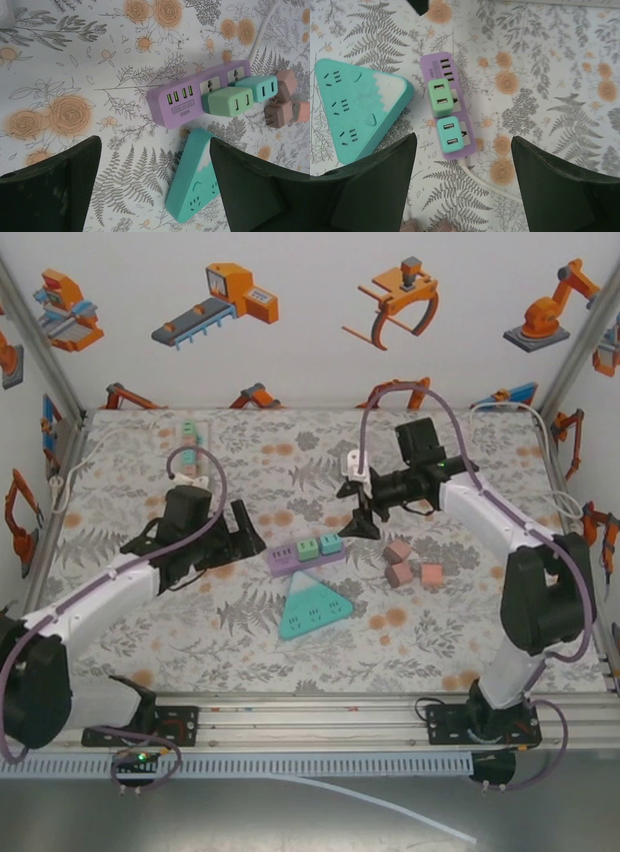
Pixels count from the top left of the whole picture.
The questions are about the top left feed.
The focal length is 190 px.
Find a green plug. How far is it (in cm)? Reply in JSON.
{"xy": [227, 102], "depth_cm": 20.6}
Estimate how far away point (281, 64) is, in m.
0.358
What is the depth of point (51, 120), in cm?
19.8
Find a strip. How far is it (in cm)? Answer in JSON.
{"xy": [180, 101], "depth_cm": 23.0}
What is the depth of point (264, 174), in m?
0.074
